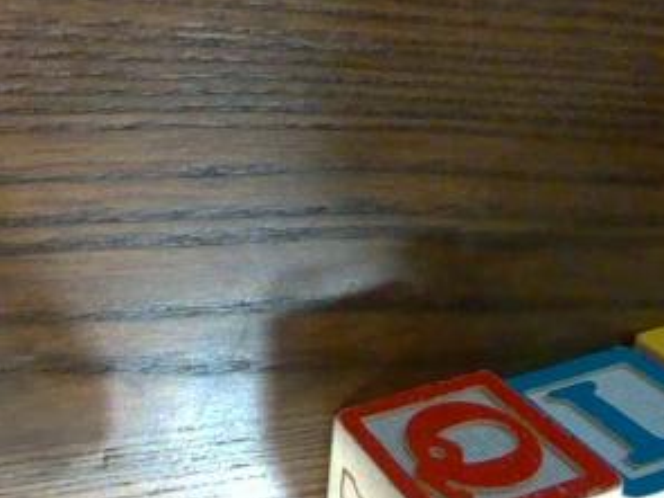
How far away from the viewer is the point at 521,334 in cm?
13.2

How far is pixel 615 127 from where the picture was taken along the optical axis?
0.122 meters

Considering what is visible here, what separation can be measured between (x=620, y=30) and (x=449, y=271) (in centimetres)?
4.0

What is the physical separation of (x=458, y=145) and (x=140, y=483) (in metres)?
0.067

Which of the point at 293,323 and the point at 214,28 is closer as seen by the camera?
the point at 214,28

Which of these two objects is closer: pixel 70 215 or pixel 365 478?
pixel 70 215

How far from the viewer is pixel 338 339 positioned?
0.367 ft

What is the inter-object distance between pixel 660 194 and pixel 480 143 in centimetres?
4.1

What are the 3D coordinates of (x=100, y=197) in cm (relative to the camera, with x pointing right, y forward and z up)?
(-2.7, 8.4, 0.6)

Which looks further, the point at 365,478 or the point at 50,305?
the point at 365,478

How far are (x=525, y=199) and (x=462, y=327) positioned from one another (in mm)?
22

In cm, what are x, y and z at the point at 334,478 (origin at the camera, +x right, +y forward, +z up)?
(0.0, 11.6, -3.7)

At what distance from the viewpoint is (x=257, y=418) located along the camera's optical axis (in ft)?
0.363

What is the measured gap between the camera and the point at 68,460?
0.316ft

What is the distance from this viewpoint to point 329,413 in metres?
0.118

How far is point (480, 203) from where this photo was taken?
115mm

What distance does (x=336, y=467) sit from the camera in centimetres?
11.5

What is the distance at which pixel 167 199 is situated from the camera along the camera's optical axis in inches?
3.49

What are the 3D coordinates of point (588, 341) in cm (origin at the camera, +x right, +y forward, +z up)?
(4.5, 14.2, -1.7)

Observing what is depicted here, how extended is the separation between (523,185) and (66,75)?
0.230ft
